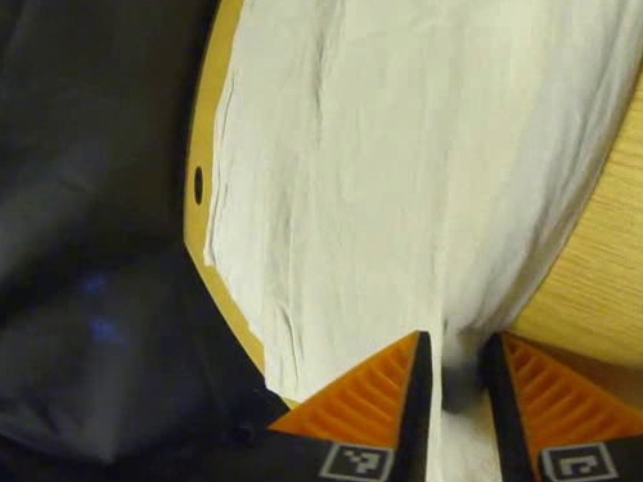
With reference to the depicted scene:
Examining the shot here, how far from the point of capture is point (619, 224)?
0.316 ft

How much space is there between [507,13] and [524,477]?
164 millimetres

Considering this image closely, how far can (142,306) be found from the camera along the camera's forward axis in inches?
23.61

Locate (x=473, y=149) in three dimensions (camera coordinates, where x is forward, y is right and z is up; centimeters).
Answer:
(13.8, 5.5, 3.7)

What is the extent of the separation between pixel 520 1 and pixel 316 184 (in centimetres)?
15.6

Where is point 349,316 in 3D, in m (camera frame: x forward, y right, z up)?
(0.220, 0.013, -0.046)

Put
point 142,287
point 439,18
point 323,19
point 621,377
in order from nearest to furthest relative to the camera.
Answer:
point 621,377 → point 439,18 → point 323,19 → point 142,287

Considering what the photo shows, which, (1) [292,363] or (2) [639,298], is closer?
(2) [639,298]

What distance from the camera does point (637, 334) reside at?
0.311 ft

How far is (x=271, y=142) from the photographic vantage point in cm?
29.0

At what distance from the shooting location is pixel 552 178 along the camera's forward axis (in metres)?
0.11

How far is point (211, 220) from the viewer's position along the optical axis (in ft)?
1.50

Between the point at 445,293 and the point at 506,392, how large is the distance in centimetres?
5.9

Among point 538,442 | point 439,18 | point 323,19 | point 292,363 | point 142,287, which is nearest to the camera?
point 538,442

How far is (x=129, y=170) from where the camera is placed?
0.56 meters

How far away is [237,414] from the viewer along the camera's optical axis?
0.61m

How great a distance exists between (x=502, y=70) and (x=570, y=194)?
57 millimetres

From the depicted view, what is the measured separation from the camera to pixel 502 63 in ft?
0.40

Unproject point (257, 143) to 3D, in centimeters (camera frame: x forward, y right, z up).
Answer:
(31.6, -5.3, 8.3)

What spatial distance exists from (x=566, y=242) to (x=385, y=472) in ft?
0.32

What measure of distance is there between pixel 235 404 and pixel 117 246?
12.55 inches

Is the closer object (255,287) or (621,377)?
(621,377)

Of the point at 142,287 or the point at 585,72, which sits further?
the point at 142,287
